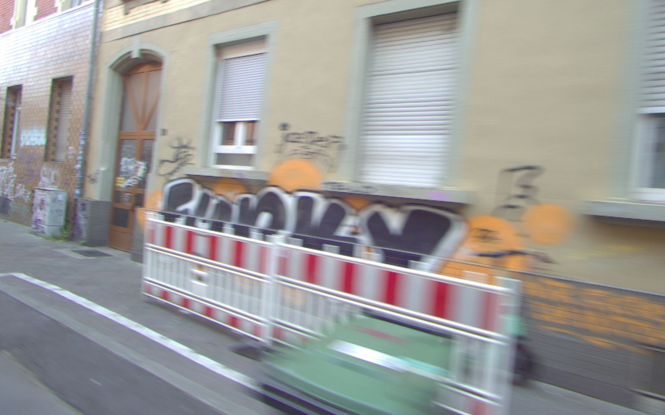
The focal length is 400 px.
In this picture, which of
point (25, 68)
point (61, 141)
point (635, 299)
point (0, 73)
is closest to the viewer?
point (635, 299)

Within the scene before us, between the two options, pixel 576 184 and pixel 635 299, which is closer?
pixel 635 299

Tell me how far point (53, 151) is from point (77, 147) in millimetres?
1725

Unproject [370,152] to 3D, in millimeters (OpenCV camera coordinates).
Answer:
(500, -687, 5199)

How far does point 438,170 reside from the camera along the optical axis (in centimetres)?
469

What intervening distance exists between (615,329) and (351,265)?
2339 mm

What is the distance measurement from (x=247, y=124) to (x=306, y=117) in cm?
138

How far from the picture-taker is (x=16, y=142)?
12050mm

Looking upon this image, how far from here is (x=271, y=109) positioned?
5.95m

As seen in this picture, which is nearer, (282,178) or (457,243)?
(457,243)

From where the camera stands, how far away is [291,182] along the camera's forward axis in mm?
5636

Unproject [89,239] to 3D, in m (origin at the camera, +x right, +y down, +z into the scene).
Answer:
(-5.14, 0.66, 8.46)

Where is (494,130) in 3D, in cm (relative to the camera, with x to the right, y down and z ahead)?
(170, -78, 419)

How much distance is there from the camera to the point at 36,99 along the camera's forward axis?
34.6 feet

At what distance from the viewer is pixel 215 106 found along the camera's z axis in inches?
270

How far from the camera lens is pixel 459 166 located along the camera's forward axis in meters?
4.37

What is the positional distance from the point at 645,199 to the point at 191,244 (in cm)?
452

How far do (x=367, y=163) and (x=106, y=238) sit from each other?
652 cm

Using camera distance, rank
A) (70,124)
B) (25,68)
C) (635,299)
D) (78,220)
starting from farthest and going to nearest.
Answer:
(25,68) > (70,124) > (78,220) > (635,299)

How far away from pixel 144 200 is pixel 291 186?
400 centimetres

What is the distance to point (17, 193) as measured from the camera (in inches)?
429

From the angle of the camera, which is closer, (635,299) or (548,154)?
(635,299)

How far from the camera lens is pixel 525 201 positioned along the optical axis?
398cm
